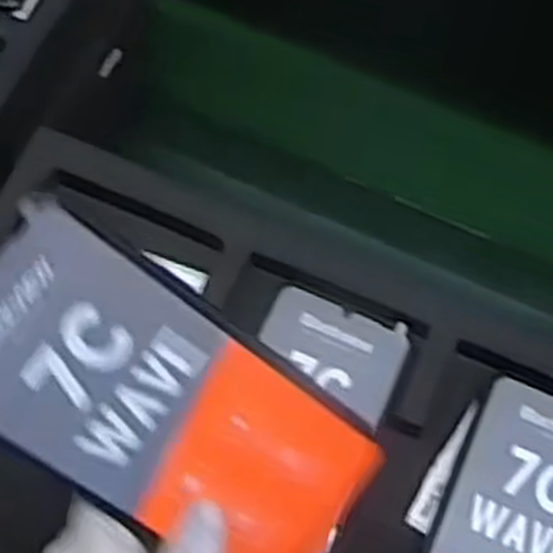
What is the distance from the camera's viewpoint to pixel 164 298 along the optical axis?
1.137 feet

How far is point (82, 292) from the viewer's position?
336mm

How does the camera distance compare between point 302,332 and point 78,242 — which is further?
point 302,332

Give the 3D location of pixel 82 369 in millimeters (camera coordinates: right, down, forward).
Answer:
(-64, 31, 341)

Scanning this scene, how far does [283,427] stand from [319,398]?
1.7cm

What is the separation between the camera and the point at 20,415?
338mm

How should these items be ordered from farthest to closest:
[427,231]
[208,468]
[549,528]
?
[427,231]
[549,528]
[208,468]

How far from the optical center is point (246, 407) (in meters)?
0.37

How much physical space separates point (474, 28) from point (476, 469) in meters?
0.44

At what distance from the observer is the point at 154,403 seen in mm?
352

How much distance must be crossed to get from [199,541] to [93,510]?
0.125 ft

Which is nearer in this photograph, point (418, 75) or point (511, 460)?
point (511, 460)

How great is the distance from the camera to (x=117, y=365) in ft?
1.13

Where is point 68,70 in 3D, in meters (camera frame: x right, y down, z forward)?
(-0.134, -0.133, 0.655)

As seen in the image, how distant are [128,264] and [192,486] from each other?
0.09 meters

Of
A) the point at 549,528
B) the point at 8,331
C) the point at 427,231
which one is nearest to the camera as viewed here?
the point at 8,331

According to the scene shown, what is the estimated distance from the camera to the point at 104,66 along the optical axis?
710mm

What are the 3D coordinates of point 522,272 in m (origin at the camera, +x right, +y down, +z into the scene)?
(0.195, -0.004, 0.830)

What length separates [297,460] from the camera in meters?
0.38

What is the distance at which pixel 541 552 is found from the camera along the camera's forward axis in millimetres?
500

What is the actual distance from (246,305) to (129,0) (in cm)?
27.7
